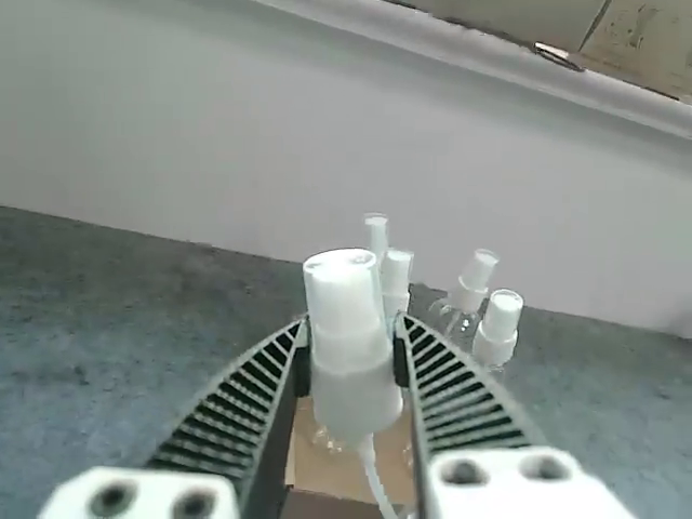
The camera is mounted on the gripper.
Operator: How far is the pale wall @ (215, 141) from me, looking through this camera, in millimetres? Just the number.
Robot: 442
Operator: Kindly provide the distance between the spot at (484, 226) and the pale wall @ (215, 141). (in millimetres) Just the number.
Robot: 284
Operator: Measure the spot at (615, 367) to the spot at (189, 302), straight line. (in millimetres) Just the number.
Robot: 439
Operator: Let me know the depth of the spot at (581, 311). (in millimetres) Just the number.
Robot: 591
